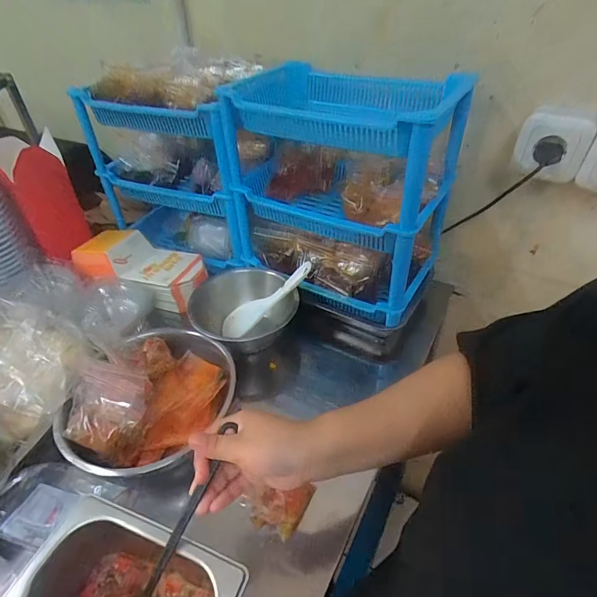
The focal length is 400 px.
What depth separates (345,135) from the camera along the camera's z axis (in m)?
0.468

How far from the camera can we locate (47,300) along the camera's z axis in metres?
0.702

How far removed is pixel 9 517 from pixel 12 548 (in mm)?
32

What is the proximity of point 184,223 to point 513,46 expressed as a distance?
2.112 ft

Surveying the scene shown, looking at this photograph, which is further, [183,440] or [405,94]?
[405,94]

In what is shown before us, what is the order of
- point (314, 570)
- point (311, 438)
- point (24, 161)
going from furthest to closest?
point (24, 161) > point (314, 570) > point (311, 438)

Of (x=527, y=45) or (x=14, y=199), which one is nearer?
(x=527, y=45)

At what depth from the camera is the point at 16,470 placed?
47.4cm

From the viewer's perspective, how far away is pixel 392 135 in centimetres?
43.3

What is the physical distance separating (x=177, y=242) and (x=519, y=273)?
2.218 ft

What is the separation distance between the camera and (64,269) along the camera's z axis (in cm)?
70.4

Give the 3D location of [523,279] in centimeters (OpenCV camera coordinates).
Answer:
(37.3, -3.2, 65.7)

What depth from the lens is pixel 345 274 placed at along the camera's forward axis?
629mm

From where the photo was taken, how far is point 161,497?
0.479 m

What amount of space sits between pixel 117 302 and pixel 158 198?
0.195 metres

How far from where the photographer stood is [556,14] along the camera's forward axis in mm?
415

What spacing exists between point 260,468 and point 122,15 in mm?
839

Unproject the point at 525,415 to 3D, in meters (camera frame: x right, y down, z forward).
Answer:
(0.176, 0.091, 0.307)

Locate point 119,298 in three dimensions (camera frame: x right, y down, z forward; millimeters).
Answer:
(-307, 0, 678)

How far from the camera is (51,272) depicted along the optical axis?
0.697 metres

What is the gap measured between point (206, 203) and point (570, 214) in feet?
1.816

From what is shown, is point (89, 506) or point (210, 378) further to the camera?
point (210, 378)

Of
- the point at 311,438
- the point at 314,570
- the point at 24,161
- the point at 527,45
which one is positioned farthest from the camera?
the point at 24,161
